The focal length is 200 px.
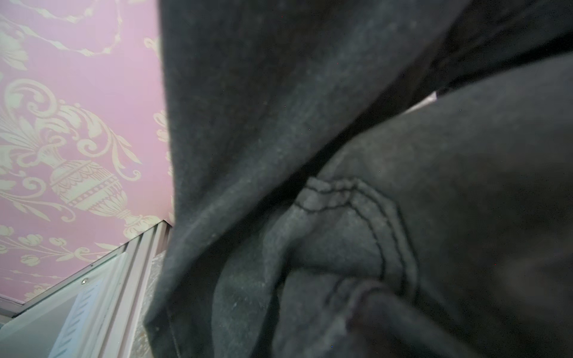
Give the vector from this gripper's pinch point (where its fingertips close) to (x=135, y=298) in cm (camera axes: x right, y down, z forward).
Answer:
(-20.0, 10.2, 17.0)

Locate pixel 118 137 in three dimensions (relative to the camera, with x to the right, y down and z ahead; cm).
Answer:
(-24.4, -5.0, 28.8)

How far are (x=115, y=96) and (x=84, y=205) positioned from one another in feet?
0.58

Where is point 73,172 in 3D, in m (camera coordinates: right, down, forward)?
(-0.310, -0.003, 0.290)

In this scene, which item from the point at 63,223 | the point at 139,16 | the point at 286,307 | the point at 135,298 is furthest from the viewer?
the point at 63,223

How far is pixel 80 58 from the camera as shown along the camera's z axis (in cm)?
23.8

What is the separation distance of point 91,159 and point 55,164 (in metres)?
0.04

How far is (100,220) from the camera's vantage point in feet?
1.10

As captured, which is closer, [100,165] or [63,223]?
[100,165]

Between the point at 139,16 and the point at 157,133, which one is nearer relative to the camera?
the point at 139,16

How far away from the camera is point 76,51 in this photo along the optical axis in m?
0.23

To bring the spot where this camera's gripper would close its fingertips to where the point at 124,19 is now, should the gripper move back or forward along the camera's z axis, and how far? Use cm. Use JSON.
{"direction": "forward", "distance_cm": 14.1}

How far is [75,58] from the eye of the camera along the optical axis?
237 millimetres

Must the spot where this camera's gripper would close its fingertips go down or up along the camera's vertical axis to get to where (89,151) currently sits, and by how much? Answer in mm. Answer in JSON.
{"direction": "up", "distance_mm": 82}

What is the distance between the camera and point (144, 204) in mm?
347

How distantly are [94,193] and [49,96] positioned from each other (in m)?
0.14

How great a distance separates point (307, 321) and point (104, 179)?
0.38 m

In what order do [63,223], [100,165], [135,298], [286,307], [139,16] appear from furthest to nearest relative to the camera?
1. [63,223]
2. [100,165]
3. [135,298]
4. [139,16]
5. [286,307]

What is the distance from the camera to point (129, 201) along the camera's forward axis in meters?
0.34

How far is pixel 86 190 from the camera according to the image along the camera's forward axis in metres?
0.31

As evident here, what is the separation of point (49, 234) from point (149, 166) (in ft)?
0.61

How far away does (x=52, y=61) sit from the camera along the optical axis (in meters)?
0.23

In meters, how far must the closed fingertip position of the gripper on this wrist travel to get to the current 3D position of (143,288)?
0.28

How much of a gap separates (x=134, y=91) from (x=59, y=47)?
2.93 inches

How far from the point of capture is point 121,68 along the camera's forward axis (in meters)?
0.26

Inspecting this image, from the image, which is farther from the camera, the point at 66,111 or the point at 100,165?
the point at 100,165

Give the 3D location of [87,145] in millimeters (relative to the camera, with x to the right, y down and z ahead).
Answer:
(-281, -38, 281)
